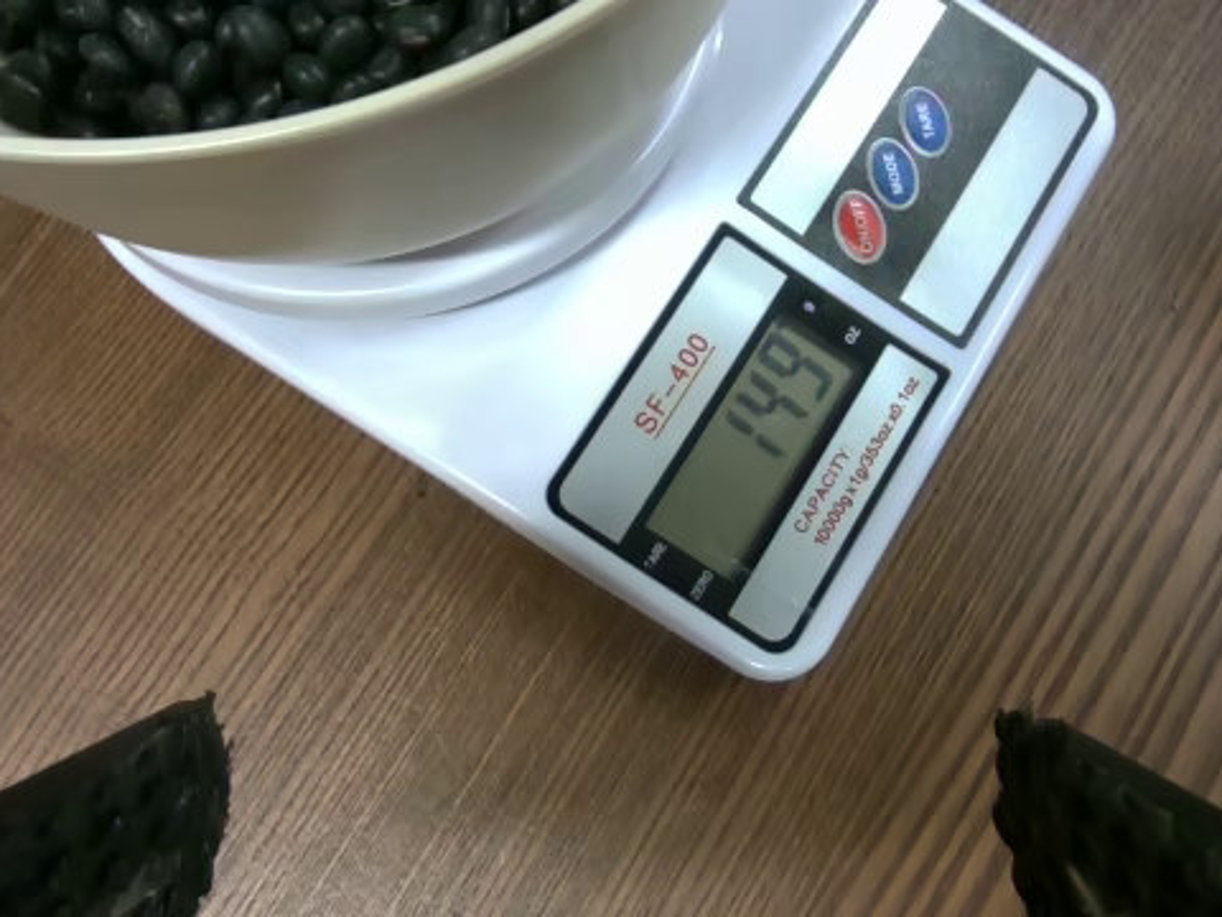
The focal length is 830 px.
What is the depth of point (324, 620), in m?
0.17
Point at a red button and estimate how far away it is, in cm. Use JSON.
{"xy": [859, 217], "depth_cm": 17.1}
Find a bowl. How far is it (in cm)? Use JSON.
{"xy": [365, 179], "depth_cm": 9.5}
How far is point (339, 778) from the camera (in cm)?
16.8
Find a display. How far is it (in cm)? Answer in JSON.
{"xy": [777, 403], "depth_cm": 16.4}
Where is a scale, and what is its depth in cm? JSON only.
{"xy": [675, 360], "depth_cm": 16.3}
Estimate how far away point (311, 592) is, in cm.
17.6
